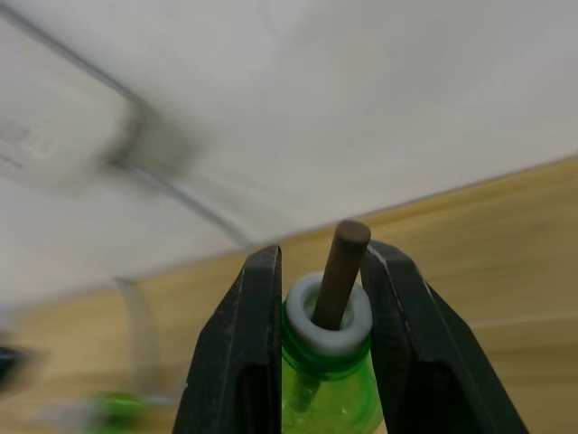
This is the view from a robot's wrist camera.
Query: Tell me the distance from the viewpoint to the spot at pixel [337, 351]. No need to be exact.
Result: ~8 centimeters.
Query: Let me know whether the spot at pixel [313, 336] is farther from the camera than 4 centimeters. Yes or no?
Result: Yes.
Query: What's the camera's distance to the spot at pixel [263, 307]? No need to be exact.
Result: ~7 centimeters.
